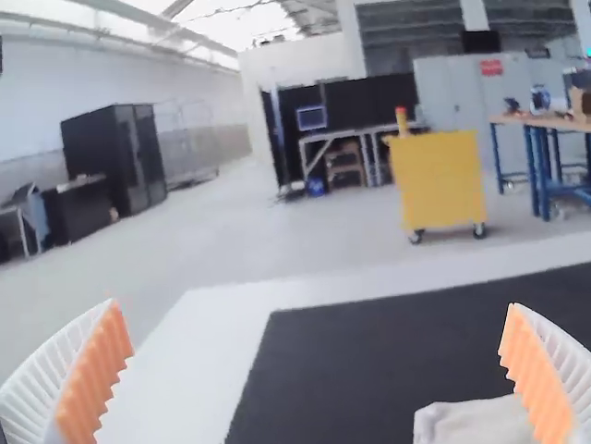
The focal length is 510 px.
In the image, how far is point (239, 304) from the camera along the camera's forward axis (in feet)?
3.305

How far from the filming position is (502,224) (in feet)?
13.708

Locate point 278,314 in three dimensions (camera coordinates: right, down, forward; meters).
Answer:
(-0.072, 0.150, 0.909)

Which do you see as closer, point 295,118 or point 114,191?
point 114,191

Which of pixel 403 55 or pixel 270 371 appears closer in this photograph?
pixel 270 371

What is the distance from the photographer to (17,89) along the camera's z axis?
453.5 cm

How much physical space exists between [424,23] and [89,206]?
546.7 cm

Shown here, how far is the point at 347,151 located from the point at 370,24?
2221 mm

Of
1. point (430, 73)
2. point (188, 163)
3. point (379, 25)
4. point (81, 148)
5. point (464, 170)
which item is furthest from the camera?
point (188, 163)

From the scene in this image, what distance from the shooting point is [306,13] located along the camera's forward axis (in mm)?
8207

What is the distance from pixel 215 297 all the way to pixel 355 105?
5860mm

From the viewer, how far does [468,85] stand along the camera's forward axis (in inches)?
249.99

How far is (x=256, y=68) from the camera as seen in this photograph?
779.4cm

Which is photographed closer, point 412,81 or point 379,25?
point 412,81

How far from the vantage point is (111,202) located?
6154 mm

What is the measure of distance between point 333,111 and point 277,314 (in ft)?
19.765

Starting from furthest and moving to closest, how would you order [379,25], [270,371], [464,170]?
[379,25] → [464,170] → [270,371]

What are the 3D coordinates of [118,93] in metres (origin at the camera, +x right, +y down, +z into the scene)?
(-2.823, -1.937, 6.470)

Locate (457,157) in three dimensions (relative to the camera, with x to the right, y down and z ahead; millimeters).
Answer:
(1048, -553, 3697)

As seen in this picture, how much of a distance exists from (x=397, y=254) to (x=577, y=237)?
8.930 feet

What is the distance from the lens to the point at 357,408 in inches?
22.01

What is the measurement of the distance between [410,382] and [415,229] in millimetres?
3390

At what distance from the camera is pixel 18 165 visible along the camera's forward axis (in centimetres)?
461.4
